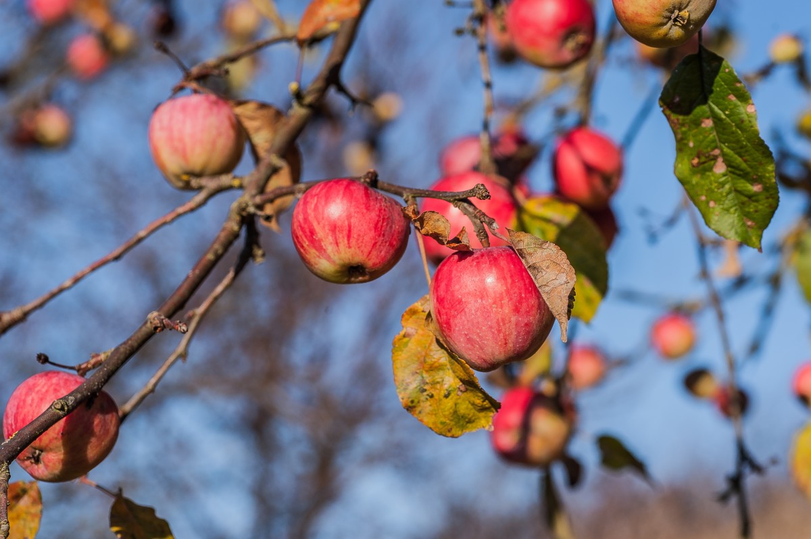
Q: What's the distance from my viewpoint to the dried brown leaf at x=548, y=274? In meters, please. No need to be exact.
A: Approx. 0.50 m
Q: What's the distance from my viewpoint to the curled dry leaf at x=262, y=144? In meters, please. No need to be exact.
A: Approx. 0.70 m
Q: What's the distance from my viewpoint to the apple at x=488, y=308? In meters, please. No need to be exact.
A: Approx. 0.51 m
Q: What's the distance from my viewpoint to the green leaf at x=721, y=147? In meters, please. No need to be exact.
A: Approx. 0.57 m
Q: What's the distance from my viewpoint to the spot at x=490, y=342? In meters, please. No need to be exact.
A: Approx. 0.52 m
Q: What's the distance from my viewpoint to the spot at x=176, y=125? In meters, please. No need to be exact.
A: Approx. 0.68 m
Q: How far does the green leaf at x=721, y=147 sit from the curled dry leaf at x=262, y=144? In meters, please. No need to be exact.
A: Approx. 0.27 m
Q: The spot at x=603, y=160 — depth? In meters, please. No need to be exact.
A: Approx. 0.76 m
